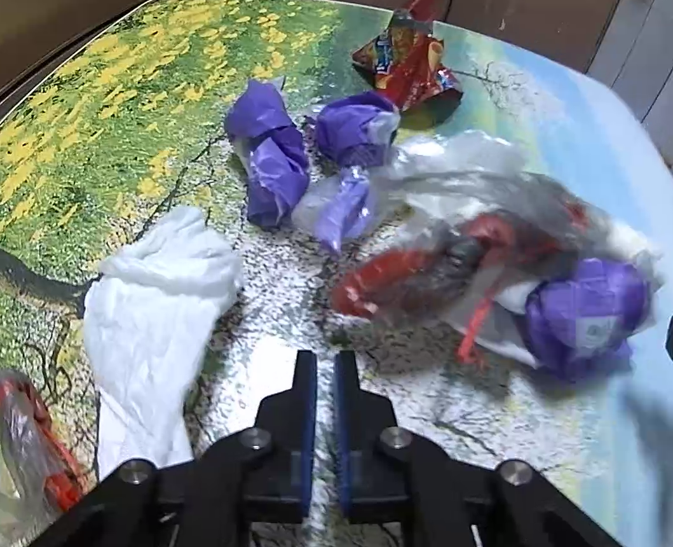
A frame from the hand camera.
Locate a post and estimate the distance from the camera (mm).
I don't see a post.
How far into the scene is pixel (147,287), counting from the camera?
Close to 120 millimetres.
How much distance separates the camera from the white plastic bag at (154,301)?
Close to 118 millimetres.
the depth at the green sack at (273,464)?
I'd need a view that shows the green sack, and this one doesn't.
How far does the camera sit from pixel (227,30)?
Around 288 millimetres.
